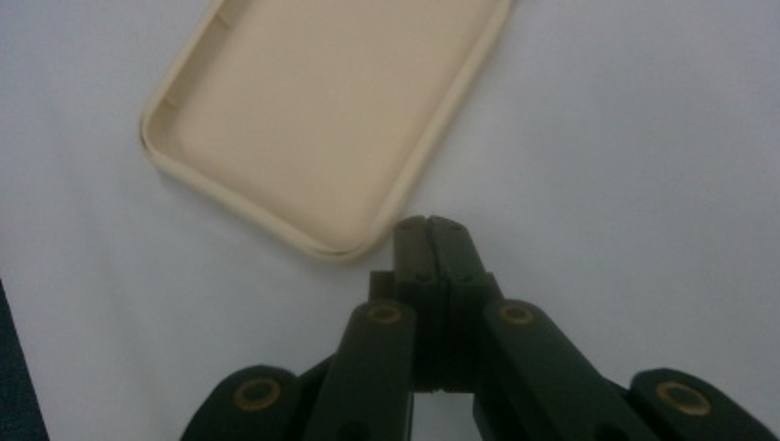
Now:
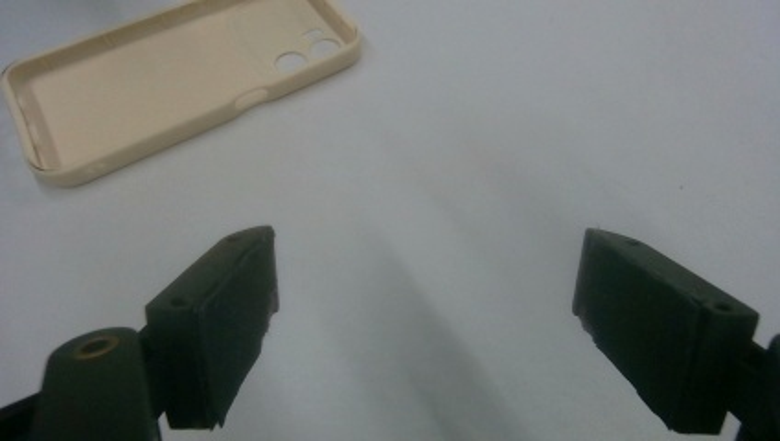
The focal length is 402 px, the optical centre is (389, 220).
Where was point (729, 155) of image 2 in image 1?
out of view
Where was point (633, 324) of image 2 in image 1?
on the gripper
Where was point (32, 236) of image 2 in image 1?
[113, 169]
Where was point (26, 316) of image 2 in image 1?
[120, 277]
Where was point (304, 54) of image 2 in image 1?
out of view
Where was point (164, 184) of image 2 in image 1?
[269, 106]
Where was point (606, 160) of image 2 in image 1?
out of view
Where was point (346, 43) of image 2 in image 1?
out of view
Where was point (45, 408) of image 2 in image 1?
on the gripper
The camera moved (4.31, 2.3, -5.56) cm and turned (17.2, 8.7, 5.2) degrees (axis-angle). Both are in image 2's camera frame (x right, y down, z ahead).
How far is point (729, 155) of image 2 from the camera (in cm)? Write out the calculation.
Same point in image 1: out of view, so can't triangulate
Estimated depth ≈ 20.3 cm
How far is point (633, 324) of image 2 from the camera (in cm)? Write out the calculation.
Same point in image 1: it moves with the camera, so can't triangulate
Estimated depth ≈ 7.8 cm
